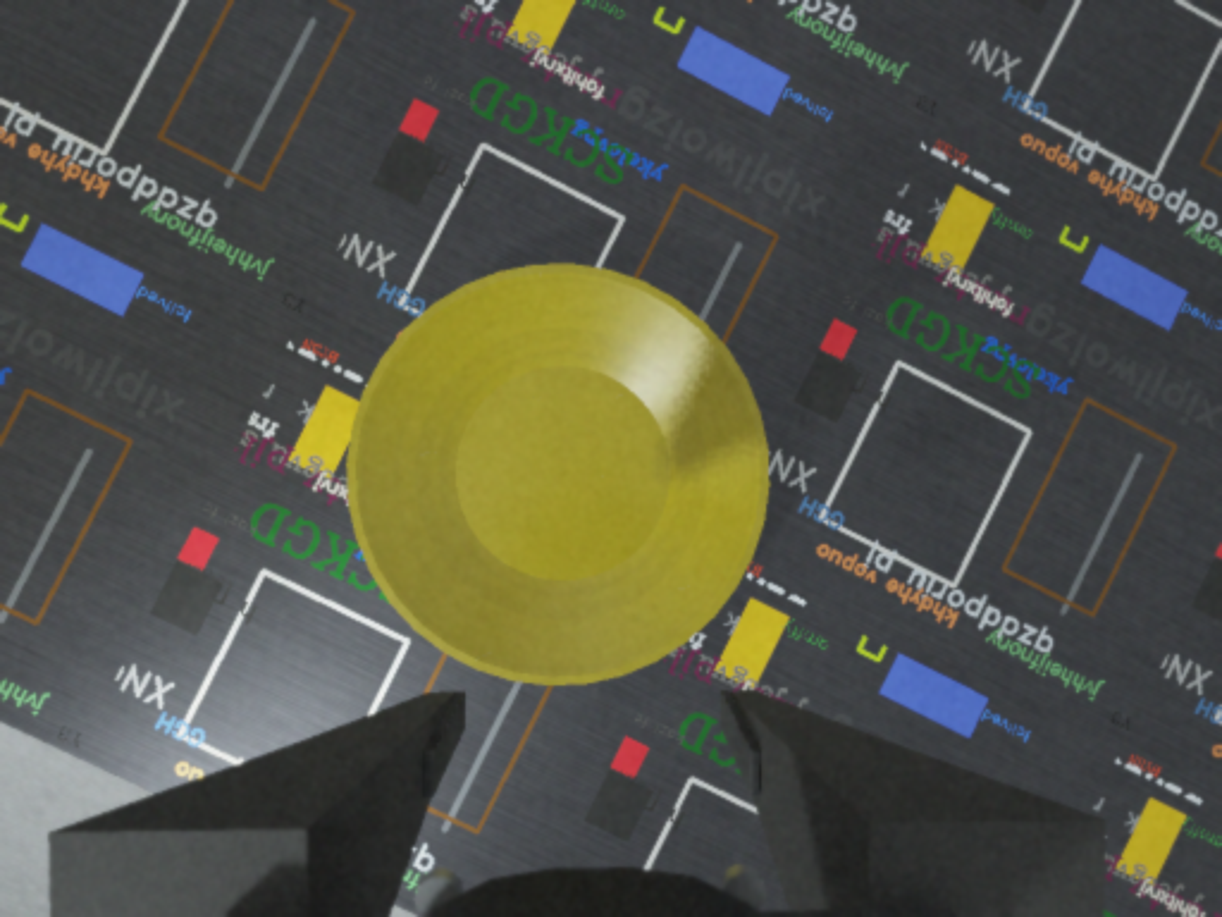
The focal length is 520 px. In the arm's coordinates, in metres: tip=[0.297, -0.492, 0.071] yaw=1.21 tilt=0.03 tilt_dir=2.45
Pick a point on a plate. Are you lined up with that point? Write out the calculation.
Plate: pixel (557, 474)
Going straight down, the gripper lands at: (593, 636)
Gap right in the picture ≈ -0.014 m
Gap up in the picture ≈ 0.057 m
Picture right, in the arm's axes = (cos(yaw), sin(yaw)) = (cos(1.21), sin(1.21)) = (0.353, 0.936)
Picture up, in the arm's axes = (-sin(yaw), cos(yaw)) = (-0.936, 0.353)
Move = gap right · picture right + gap up · picture up = -0.014 · (0.353, 0.936) + 0.057 · (-0.936, 0.353) = (-0.058, 0.007) m
Target = tip + move = (0.297, -0.492) + (-0.058, 0.007) = (0.239, -0.485) m
Length of the move = √((-0.058)² + 0.007²) = 0.058 m
Lined up (within 0.02 m)? 0.058 ≥ 0.02, so no
